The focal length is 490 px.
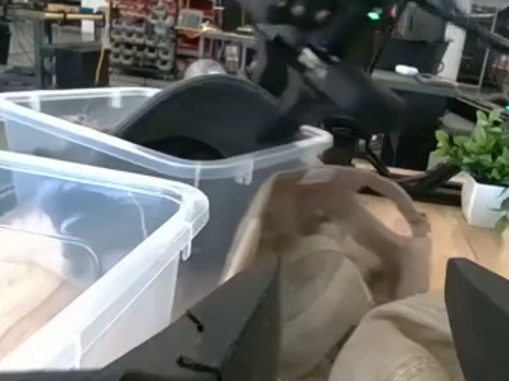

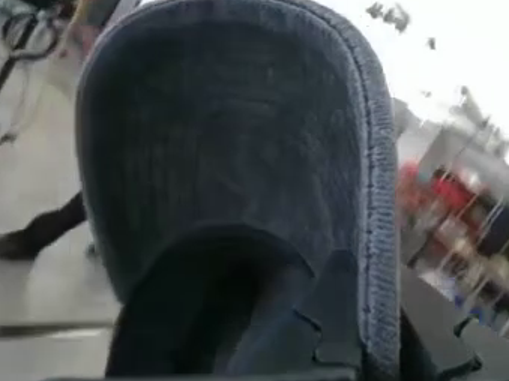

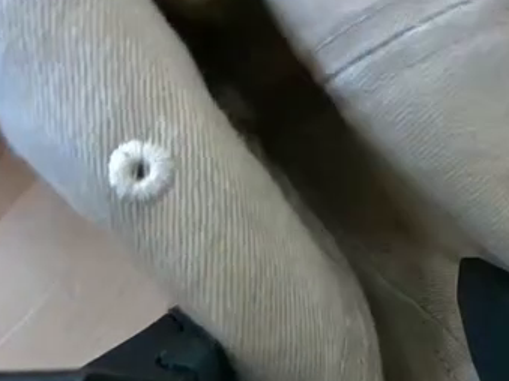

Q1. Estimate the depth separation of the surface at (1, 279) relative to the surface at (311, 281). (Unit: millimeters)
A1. 48 millimetres behind.

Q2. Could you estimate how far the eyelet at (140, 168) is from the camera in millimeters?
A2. Roughly 71 millimetres from the viewpoint.

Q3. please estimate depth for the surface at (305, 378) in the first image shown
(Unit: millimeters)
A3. That's 342 millimetres.

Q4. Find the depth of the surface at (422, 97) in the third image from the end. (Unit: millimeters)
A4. Estimated at 1047 millimetres.

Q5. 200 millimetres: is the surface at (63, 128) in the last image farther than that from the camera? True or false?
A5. false

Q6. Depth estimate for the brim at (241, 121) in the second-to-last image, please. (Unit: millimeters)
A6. I'd estimate 151 millimetres.

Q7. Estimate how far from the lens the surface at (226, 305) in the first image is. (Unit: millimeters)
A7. I'd say 79 millimetres.

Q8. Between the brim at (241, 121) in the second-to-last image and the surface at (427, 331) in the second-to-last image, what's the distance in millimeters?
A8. Straight line: 97 millimetres.

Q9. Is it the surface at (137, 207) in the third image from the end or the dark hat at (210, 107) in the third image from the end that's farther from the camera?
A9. Looks like the dark hat at (210, 107) in the third image from the end.

